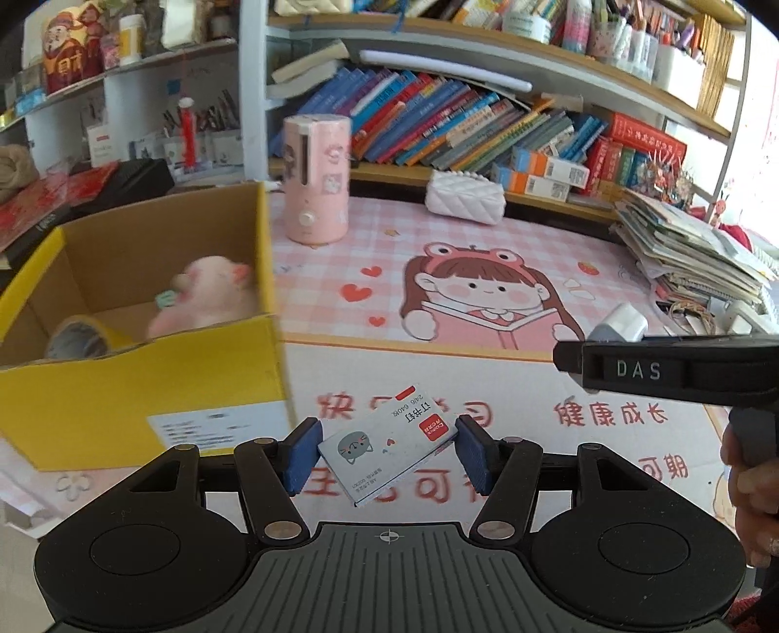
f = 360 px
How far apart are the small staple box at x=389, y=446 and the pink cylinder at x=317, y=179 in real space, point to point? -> Estimated: 35.6 centimeters.
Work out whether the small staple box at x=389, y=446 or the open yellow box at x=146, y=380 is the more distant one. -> The open yellow box sits farther back.
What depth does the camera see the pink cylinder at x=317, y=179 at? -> The camera is 39.5 centimeters from the pink cylinder at x=317, y=179.
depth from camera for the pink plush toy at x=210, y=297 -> The pink plush toy at x=210, y=297 sits about 21.6 centimeters away.
